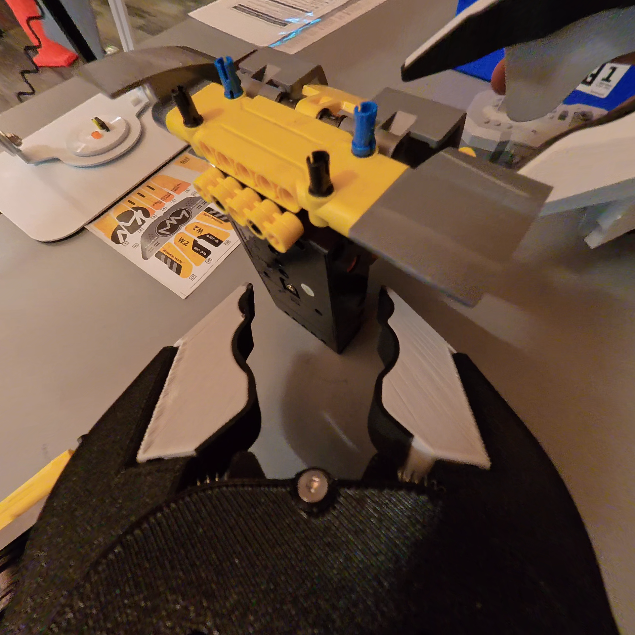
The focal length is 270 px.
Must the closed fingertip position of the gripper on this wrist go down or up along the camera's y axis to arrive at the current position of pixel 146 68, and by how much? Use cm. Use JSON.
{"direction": "up", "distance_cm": 5.9}

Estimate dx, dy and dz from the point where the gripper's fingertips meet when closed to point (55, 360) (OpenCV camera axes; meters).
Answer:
(-0.178, 0.044, 0.029)

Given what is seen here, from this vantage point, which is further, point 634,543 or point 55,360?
point 55,360

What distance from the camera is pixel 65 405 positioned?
0.551ft

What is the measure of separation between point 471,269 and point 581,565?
5.4cm

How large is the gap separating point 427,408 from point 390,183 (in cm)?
5.8

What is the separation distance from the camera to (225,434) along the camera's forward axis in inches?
2.57

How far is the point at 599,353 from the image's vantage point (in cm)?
15.9

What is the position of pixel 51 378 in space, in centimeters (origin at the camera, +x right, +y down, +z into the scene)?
(-17.6, 4.1, 17.6)

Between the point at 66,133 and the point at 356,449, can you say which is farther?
the point at 66,133

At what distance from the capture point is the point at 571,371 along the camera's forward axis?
0.510 feet

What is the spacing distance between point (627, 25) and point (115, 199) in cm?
32.9

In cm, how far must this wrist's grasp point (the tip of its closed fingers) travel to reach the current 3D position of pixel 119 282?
16.1

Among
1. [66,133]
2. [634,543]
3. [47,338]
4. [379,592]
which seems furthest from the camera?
[66,133]

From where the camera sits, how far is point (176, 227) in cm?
22.5

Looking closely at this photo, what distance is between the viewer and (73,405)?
16.8cm

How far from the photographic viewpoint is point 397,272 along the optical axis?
0.192m

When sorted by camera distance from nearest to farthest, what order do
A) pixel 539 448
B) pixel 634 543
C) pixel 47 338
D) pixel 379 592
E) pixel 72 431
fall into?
pixel 379 592 < pixel 539 448 < pixel 634 543 < pixel 72 431 < pixel 47 338

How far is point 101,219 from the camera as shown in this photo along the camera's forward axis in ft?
0.770

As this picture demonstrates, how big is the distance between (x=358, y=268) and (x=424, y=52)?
3.64 inches

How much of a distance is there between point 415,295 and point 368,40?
36.1cm

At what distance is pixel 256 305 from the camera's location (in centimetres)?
18.9

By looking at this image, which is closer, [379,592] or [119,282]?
[379,592]

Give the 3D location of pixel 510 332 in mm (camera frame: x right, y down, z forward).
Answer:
(121, 10, 168)

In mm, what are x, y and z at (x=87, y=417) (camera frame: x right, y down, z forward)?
(-142, 61, 164)

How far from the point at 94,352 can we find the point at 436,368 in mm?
214

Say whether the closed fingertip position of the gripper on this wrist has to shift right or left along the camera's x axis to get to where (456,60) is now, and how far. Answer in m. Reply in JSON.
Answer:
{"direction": "right", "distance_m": 0.057}
